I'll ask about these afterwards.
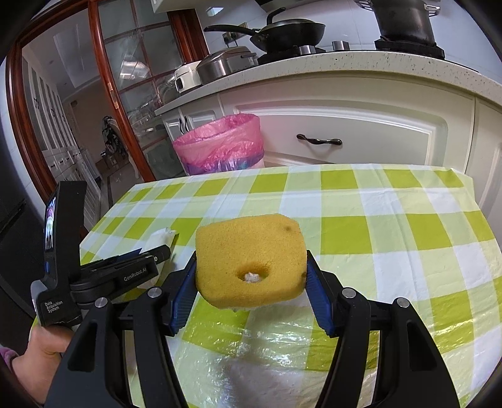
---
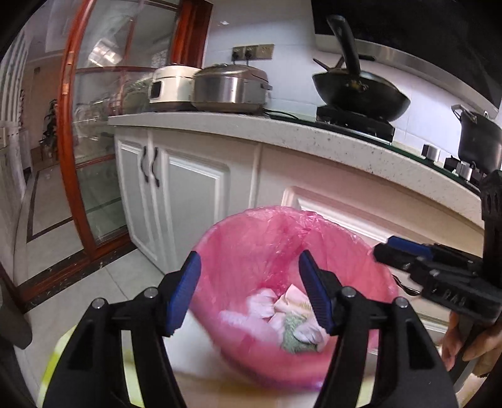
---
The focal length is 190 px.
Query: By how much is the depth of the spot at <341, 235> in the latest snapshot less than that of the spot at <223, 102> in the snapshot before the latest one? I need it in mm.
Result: 349 millimeters
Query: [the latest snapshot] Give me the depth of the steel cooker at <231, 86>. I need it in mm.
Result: 583 millimeters
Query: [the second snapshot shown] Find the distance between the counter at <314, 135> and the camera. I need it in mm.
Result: 256 millimeters
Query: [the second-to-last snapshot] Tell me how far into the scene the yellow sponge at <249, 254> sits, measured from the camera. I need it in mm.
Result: 108 millimeters
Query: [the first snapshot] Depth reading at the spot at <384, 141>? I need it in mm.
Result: 316 millimeters
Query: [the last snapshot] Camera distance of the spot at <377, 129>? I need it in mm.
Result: 372 millimeters
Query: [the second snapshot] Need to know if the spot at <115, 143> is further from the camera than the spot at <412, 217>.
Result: Yep
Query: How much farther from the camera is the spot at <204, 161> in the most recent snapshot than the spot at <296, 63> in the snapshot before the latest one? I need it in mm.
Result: 113 millimeters
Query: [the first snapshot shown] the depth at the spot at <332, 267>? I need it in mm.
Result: 170 millimeters
